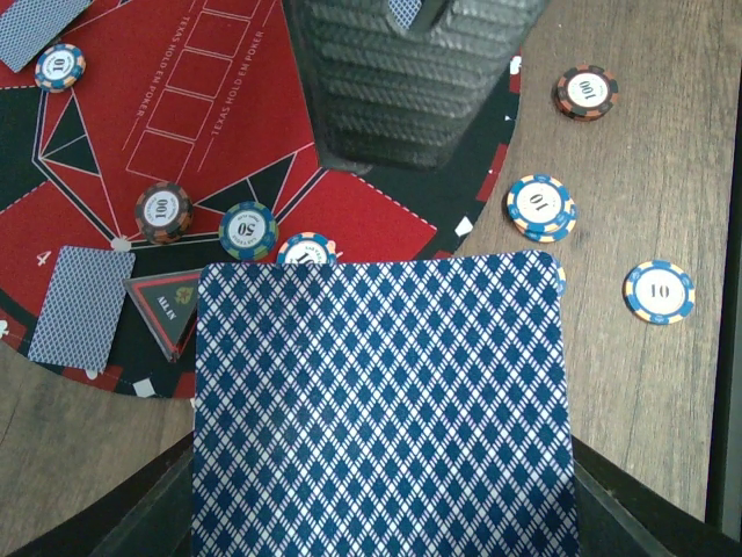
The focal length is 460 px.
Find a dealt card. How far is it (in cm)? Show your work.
Position in the image: (81, 305)
Opposite edges: (65, 366), (97, 250)
Apparent size = sqrt((97 - 65)^2 + (366 - 250)^2) = 120 px
Real size: about 8.4 cm
Depth = focal length * real size / apparent size = 460 * 8.4 / 120 = 32.2 cm
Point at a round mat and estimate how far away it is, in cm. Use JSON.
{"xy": [174, 105], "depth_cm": 35.1}
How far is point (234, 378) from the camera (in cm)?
7.4
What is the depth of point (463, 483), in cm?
7.0
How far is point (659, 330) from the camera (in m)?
0.275
